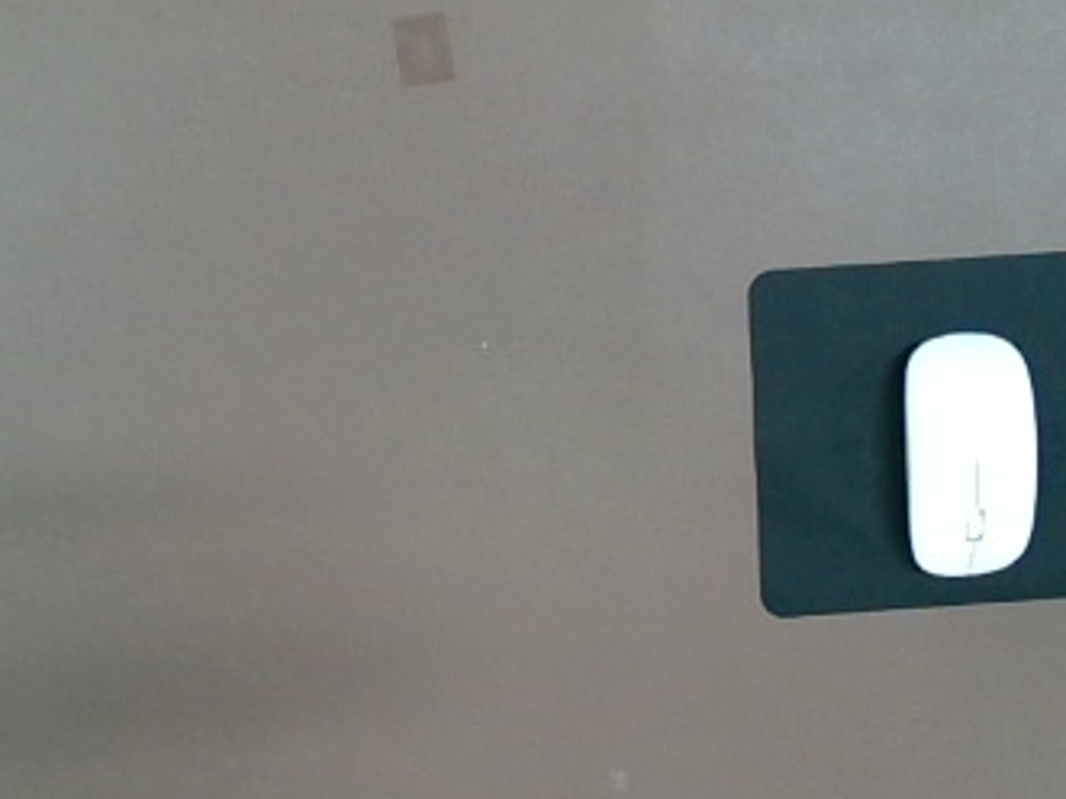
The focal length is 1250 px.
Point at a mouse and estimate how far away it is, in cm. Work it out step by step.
Position in the image: (970, 413)
Edge pixels: (970, 333), (970, 575)
Apparent span = 575 - 333 = 242 px
True span ≈ 11.1 cm
Distance from the camera = focal length * true span / apparent span = 1250 * 11.1 / 242 = 57.3 cm
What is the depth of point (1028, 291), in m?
0.569
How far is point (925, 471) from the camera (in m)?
0.569
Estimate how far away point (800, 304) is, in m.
0.568
